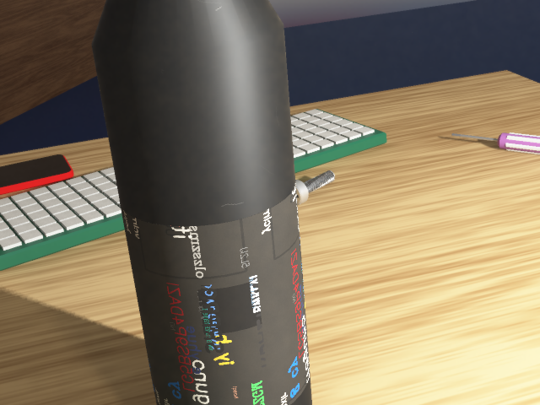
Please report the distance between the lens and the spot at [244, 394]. 0.381 m
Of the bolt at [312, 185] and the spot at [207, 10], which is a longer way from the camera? The bolt at [312, 185]
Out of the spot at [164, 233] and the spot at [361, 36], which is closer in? The spot at [164, 233]
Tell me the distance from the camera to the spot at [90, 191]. 0.752 m
